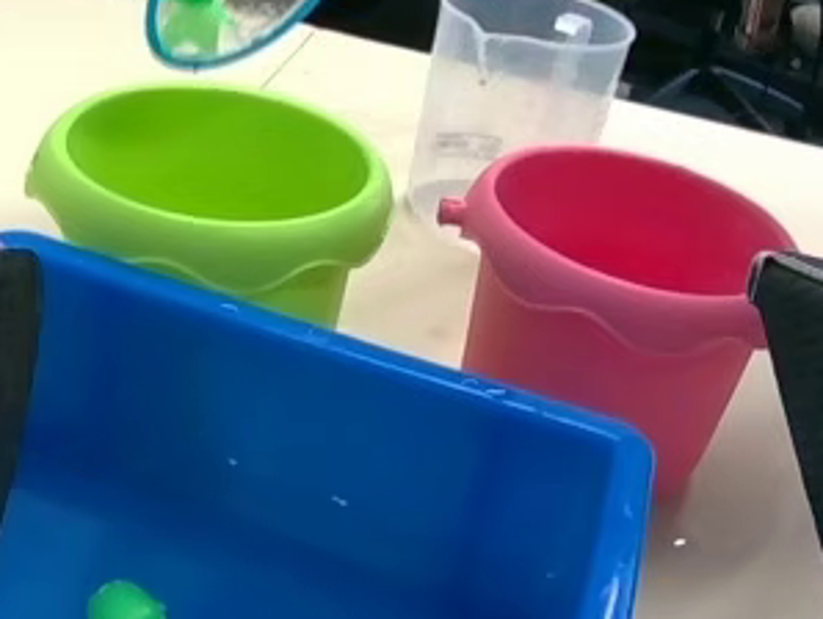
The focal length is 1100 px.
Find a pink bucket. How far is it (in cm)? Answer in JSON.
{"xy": [611, 308], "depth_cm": 32.9}
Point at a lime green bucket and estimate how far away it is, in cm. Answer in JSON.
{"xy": [244, 194], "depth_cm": 44.1}
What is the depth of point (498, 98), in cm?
51.4
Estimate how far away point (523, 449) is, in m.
0.294
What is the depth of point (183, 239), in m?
0.336
